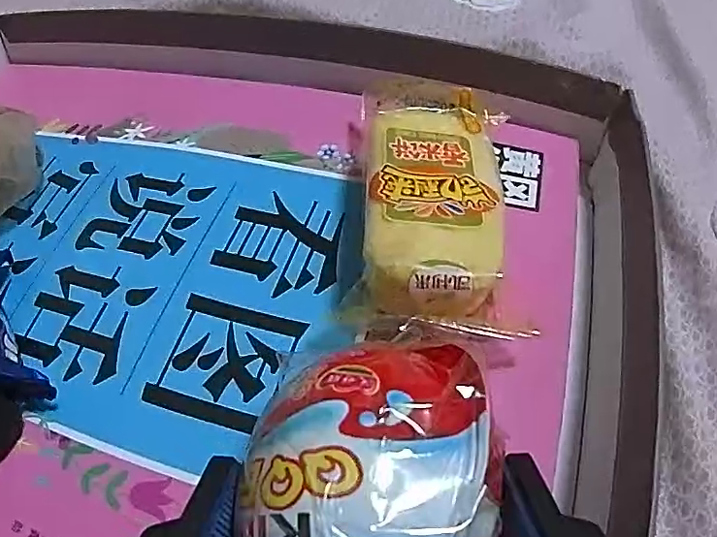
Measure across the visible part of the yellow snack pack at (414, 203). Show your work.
True size ≈ 3.9 cm
Edge pixels: (366, 203), (502, 203)
Size in pixels = 502 - 366 = 136 px
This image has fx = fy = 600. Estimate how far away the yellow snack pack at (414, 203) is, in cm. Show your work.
Depth = focal length × true size / size in pixels = 600 × 3.9 / 136 = 17.2 cm
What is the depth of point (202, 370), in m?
0.161
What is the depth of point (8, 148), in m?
0.176
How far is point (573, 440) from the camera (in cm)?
14.9
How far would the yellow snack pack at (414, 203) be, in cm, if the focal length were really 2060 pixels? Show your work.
Depth = focal length × true size / size in pixels = 2060 × 3.9 / 136 = 59.1 cm
